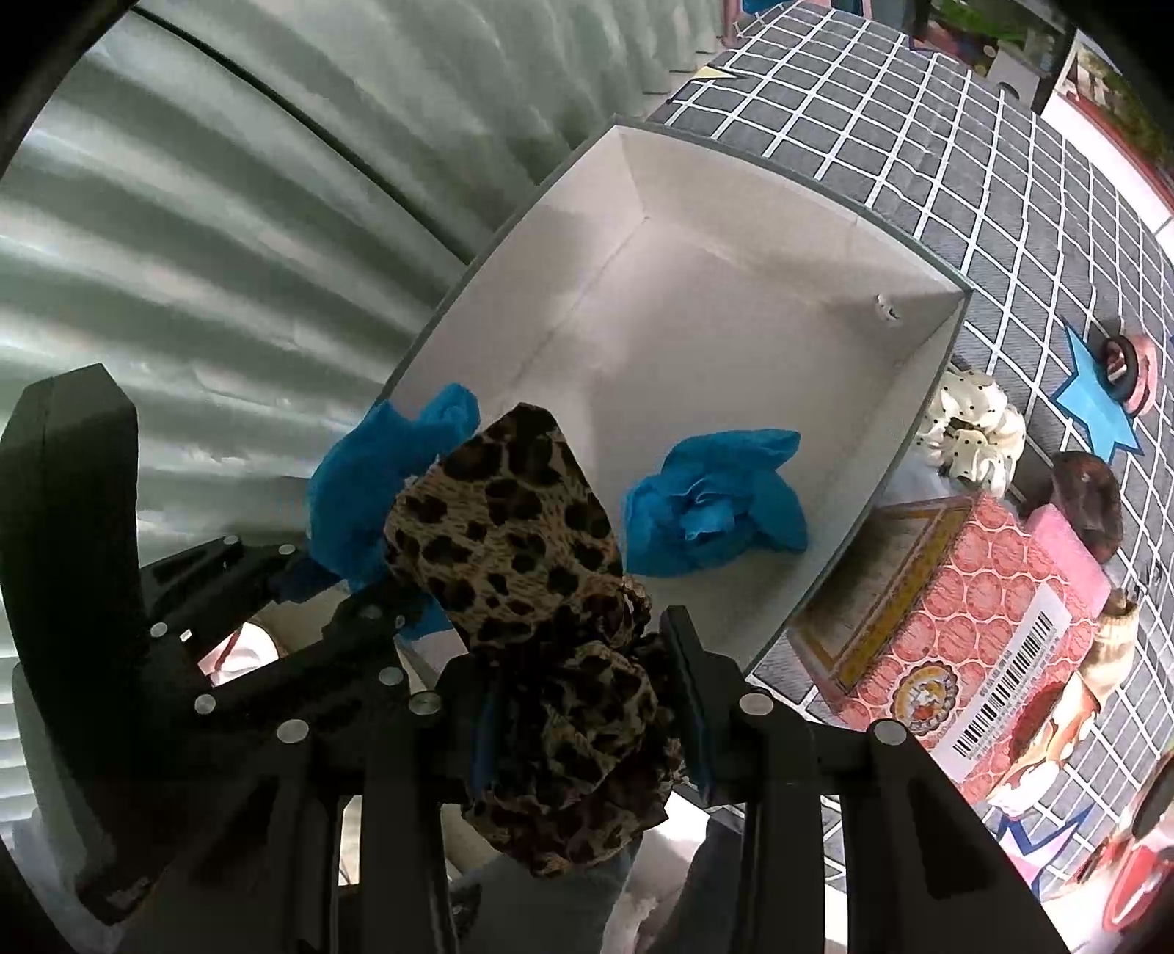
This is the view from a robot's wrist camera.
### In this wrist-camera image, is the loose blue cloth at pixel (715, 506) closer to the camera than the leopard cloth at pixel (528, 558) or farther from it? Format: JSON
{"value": "farther"}

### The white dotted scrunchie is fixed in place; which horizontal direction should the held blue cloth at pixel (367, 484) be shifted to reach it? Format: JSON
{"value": "right"}

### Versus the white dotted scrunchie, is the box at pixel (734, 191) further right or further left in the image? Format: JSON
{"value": "left"}

